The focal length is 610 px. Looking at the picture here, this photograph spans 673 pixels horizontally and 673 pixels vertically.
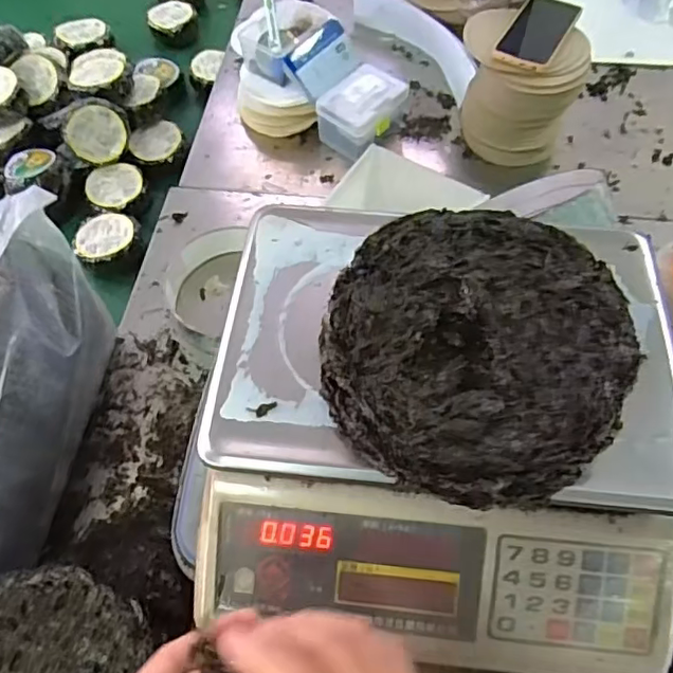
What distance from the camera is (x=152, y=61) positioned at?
1.934 m

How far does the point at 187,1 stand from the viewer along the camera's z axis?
2196 mm

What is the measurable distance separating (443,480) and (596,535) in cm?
13.0

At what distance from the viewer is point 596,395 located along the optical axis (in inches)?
14.43

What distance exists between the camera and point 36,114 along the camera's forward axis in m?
1.800

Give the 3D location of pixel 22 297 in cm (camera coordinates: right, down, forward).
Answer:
(-32.8, -4.0, 64.1)

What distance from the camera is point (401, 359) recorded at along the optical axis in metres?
0.392

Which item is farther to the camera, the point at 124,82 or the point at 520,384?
the point at 124,82

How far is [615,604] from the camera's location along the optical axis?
0.408 meters

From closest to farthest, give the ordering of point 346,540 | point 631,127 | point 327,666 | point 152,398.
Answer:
1. point 327,666
2. point 346,540
3. point 152,398
4. point 631,127

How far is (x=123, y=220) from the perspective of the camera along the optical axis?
1648 millimetres

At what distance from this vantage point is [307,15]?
3.058 ft

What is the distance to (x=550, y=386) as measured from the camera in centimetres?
37.6

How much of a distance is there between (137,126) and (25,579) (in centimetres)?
157.6

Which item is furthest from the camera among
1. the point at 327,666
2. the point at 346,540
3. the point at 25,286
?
the point at 25,286

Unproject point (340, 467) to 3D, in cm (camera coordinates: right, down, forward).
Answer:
(0.2, 8.7, 40.7)

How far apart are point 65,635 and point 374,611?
0.736 ft

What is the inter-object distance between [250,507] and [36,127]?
1756 mm

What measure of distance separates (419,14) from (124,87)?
1.023 metres

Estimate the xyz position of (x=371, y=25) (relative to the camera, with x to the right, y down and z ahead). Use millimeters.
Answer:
(63, -551, 1086)

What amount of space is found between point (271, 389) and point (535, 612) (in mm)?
233

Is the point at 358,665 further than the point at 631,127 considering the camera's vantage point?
No

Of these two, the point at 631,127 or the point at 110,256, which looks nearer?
the point at 631,127
